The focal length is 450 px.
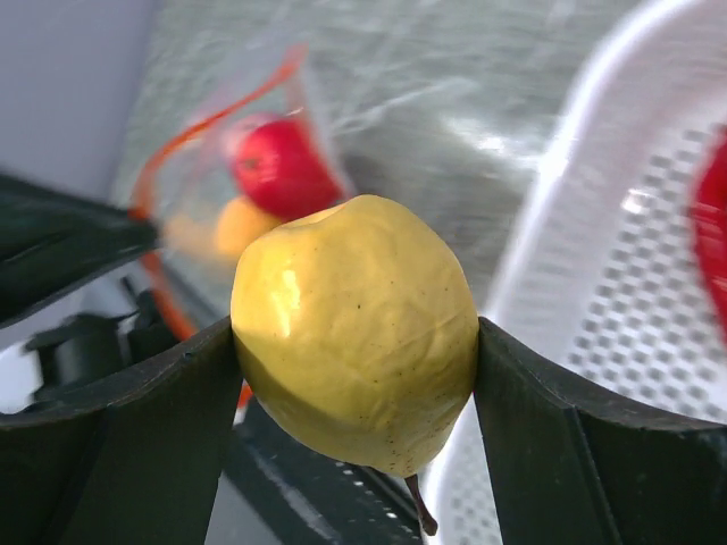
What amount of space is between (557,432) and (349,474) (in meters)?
0.363

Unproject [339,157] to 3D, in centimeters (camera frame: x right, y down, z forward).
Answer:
(-3.0, -10.3, 40.6)

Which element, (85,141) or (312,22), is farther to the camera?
(85,141)

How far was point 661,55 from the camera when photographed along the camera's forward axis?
0.691 feet

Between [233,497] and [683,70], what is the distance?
0.535 metres

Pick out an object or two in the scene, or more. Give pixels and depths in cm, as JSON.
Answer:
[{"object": "yellow ball", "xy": [354, 329], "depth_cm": 11.0}]

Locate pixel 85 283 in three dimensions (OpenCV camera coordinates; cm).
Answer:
(-13.3, 0.6, 20.6)

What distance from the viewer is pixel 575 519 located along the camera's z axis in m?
0.071

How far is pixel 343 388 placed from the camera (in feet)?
0.362

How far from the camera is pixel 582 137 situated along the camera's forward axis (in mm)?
215

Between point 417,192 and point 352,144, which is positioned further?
point 352,144

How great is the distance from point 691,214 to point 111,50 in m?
0.673

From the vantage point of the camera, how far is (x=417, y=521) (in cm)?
36.2

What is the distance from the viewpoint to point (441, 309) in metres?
0.119

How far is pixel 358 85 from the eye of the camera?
395mm

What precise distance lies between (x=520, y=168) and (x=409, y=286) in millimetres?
234

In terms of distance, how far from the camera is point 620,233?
0.276 m

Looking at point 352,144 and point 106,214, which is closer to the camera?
point 106,214
